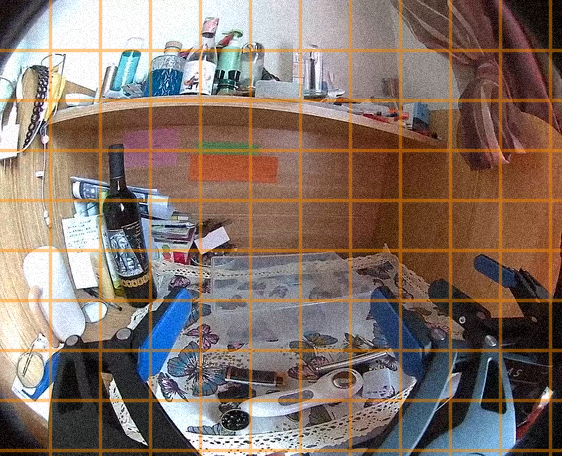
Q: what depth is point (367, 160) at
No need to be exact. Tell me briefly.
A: 54 centimetres or so.
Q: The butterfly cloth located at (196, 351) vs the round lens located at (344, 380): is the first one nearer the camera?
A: No
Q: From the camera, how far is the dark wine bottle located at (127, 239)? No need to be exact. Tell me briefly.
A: It's roughly 28 centimetres from the lens.
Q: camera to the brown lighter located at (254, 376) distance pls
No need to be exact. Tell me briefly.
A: Its depth is about 22 centimetres.
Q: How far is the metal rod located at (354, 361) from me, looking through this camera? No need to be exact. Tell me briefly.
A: Depth: 24 centimetres.
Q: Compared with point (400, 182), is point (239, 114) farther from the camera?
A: No
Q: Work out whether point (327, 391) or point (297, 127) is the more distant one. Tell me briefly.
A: The more distant is point (297, 127).
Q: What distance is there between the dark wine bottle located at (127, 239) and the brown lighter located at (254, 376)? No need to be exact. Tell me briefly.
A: That's roughly 27 centimetres.
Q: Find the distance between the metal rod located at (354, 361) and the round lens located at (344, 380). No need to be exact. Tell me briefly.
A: It comes to 4 centimetres.
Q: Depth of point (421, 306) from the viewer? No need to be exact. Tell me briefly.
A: It's about 38 centimetres away.
